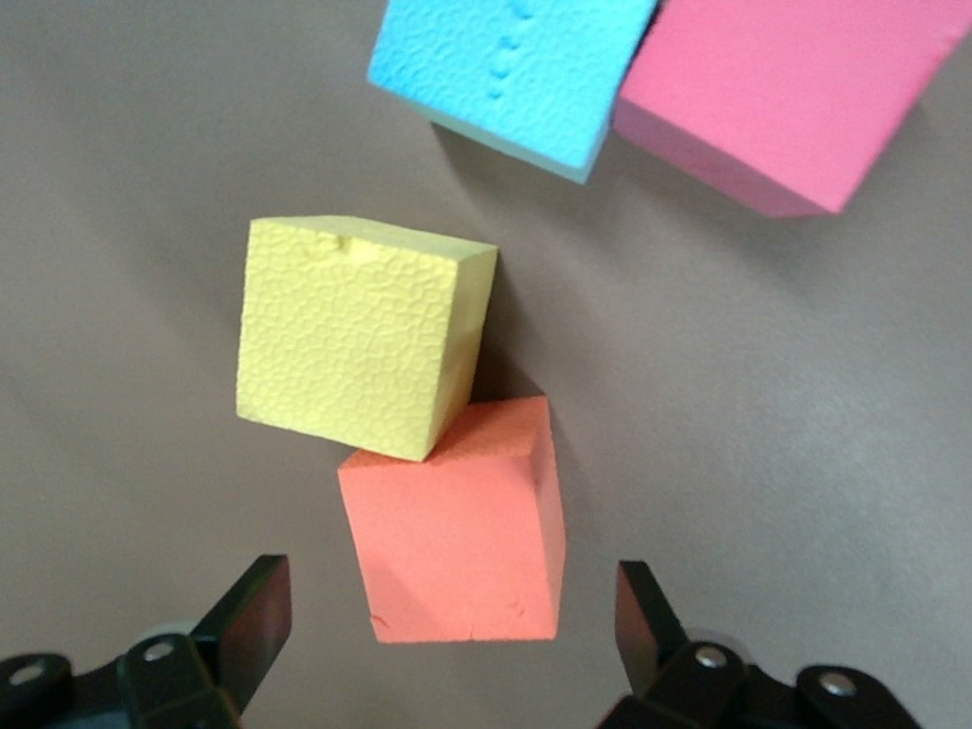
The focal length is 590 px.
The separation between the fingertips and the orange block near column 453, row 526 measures 20 millimeters.
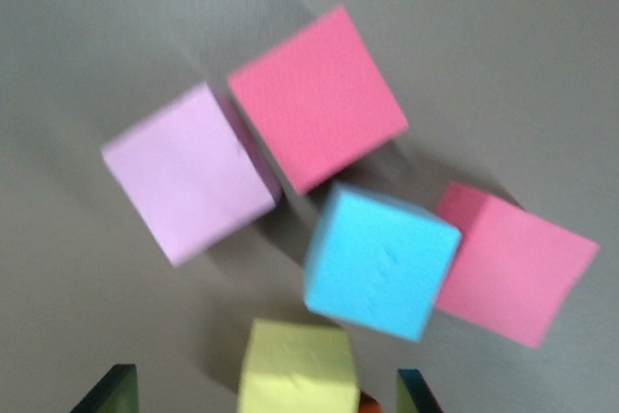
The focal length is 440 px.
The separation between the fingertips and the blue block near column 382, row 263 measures 81 millimeters.
